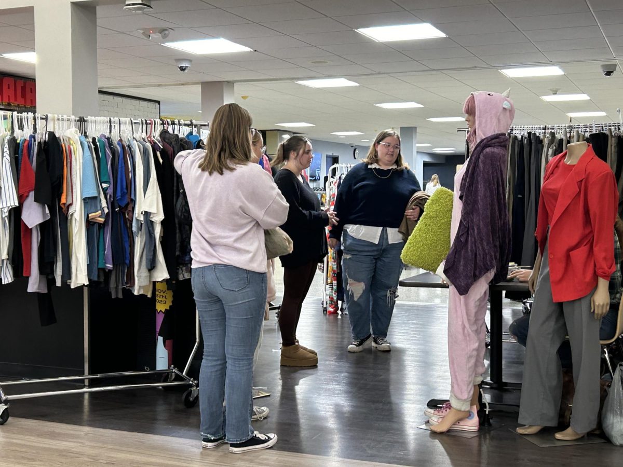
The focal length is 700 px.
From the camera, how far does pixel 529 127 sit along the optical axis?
4793 mm

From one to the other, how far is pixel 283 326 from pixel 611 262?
2331 mm

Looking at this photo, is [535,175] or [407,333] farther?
[407,333]

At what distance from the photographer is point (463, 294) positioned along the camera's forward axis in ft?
10.8

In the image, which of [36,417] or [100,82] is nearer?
[36,417]

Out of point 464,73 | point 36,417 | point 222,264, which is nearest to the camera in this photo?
point 222,264

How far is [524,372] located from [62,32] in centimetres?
400

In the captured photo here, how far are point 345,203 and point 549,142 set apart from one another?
147 cm

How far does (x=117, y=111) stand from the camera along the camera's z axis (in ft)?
40.4

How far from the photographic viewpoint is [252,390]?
3215mm

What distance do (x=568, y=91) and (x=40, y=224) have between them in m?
9.69

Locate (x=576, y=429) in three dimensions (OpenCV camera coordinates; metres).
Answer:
(1.23, 0.91, 3.27)

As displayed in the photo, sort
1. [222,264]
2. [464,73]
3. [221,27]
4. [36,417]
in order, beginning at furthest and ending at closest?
[464,73], [221,27], [36,417], [222,264]

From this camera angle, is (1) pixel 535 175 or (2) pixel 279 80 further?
(2) pixel 279 80

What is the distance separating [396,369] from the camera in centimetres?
475

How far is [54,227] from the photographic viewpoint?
391 cm

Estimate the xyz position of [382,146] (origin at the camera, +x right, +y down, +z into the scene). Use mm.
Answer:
(508, -619, 5008)

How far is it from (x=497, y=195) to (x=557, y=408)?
1.07 metres

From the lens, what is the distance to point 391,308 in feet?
17.2

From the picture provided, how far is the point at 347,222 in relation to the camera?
17.0 feet

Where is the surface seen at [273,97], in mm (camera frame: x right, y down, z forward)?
(-669, -2412, 12500)

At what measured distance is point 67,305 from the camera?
442 centimetres

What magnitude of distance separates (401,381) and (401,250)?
107cm
